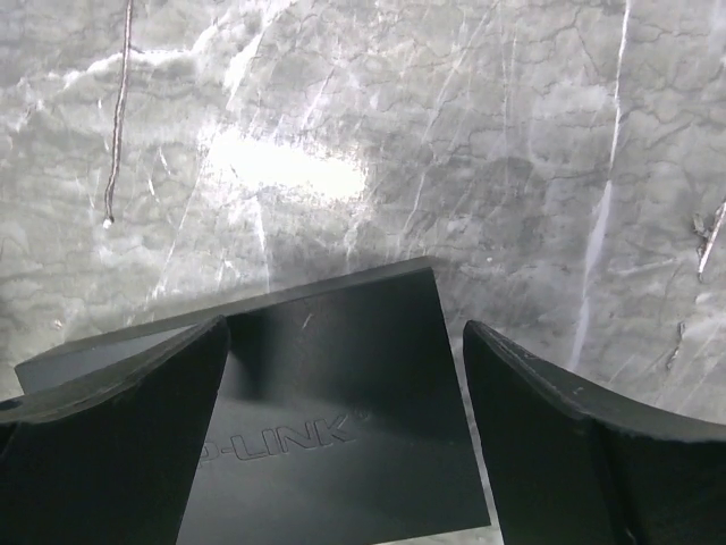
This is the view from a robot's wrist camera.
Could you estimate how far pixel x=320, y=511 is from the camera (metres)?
Approx. 0.166m.
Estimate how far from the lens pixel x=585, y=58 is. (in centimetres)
Approx. 15.0cm.
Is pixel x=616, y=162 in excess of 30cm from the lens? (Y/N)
N.
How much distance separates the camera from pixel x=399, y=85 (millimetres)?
Approx. 157mm.
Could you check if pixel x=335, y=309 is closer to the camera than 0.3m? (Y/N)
Y.
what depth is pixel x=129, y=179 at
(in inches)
Approx. 6.8in.
